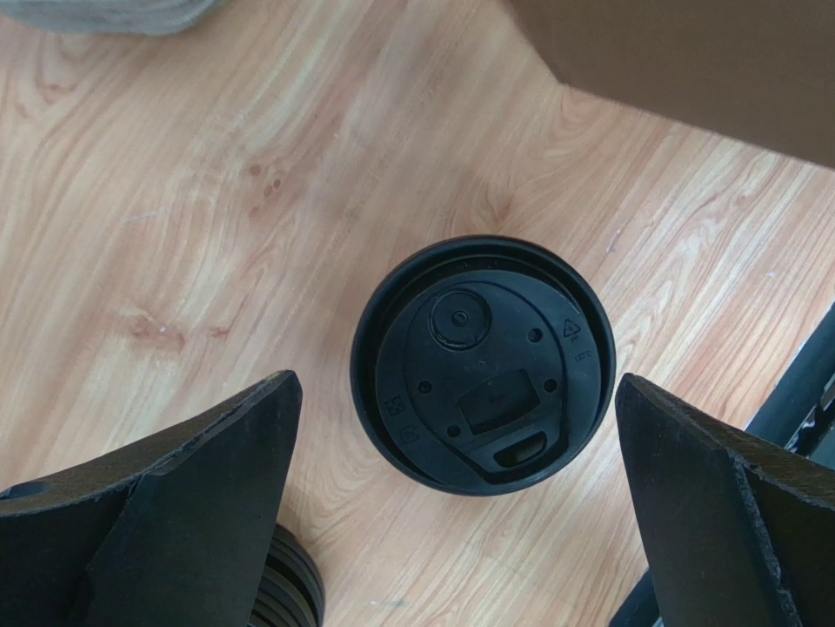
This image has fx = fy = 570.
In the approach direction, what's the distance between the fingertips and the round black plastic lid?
Around 0.024 m.
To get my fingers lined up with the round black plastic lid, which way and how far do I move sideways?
Right: 0.007 m.
